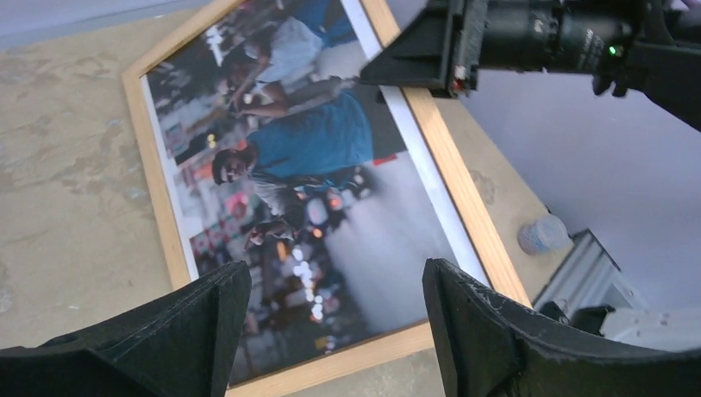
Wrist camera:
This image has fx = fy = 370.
1. Point [268, 120]: less than 0.2 m from camera?
[A] Yes
[B] No
[B]
2. How far away from the viewer does point [467, 204] sit?
[A] 0.307 m
[B] 0.082 m
[C] 0.593 m
[D] 0.159 m
[A]
3. How far does the camera sit from point [442, 66]?
[A] 0.852 m
[B] 0.504 m
[C] 0.298 m
[C]
4. Depth estimate for point [409, 190], please.
[A] 0.514 m
[B] 0.331 m
[B]
5. Can you tell me whether point [516, 124] or point [604, 83] is closer to the camera?
[A] point [604, 83]
[B] point [516, 124]
[A]
6. Camera distance of point [416, 265]?
[A] 0.320 m
[B] 0.683 m
[A]
7. distance point [604, 83] and point [516, 124]
[A] 0.921 m
[B] 0.445 m
[C] 0.215 m
[B]
